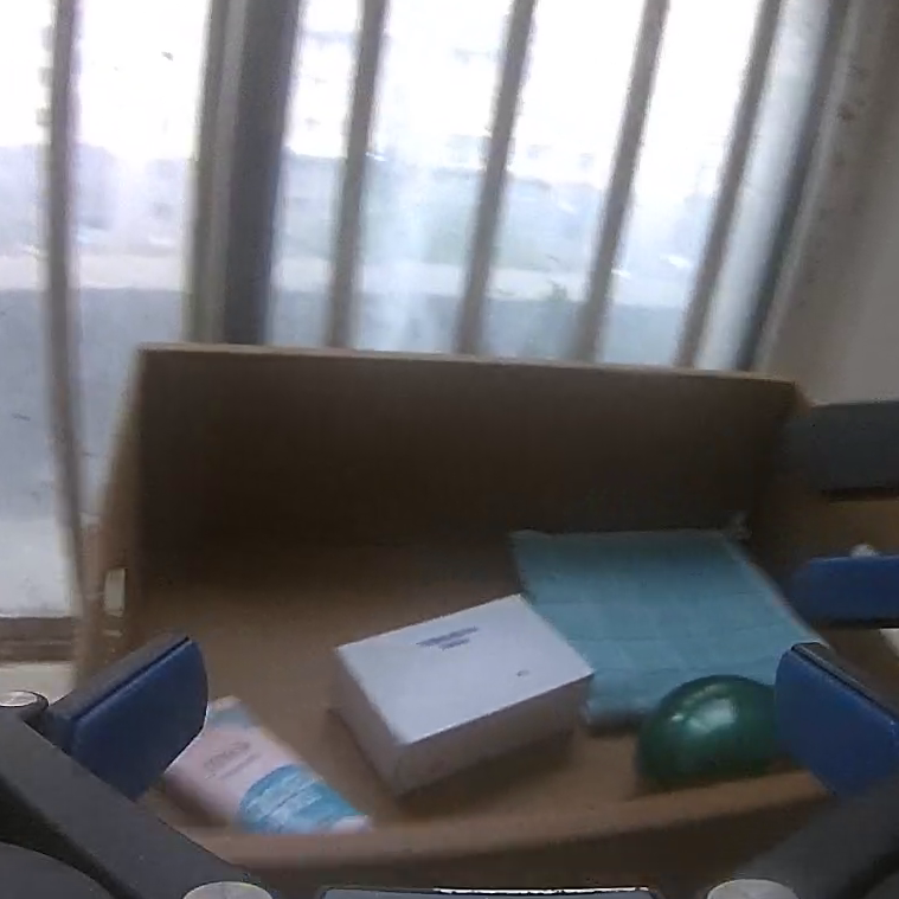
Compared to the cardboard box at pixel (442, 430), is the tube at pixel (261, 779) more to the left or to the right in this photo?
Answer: left
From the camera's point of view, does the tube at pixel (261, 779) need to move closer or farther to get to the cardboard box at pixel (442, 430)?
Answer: farther
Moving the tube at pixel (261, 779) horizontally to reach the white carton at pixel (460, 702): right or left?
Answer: right
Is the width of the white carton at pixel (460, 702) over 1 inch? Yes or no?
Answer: yes
